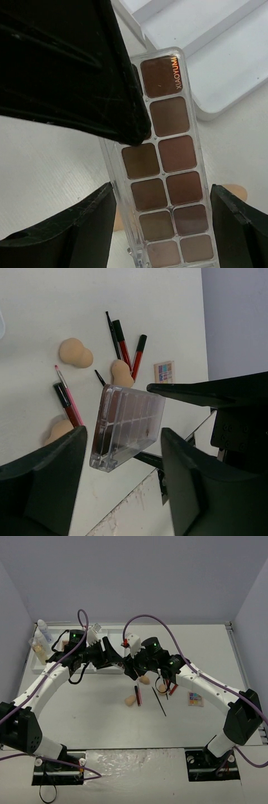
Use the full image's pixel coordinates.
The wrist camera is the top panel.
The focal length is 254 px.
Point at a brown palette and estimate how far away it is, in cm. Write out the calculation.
Position in the image: (165, 173)
Endpoints: (109, 173), (202, 157)
Size in pixels = sqrt((202 - 109)^2 + (173 - 157)^2) = 94 px
Actual size ≈ 5.3 cm
Depth = focal length * actual size / size in pixels = 254 * 5.3 / 94 = 14.3 cm
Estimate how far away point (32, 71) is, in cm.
7.5
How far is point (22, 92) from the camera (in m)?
0.076
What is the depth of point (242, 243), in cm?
8.6
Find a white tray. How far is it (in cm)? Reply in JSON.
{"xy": [262, 45], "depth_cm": 34.5}
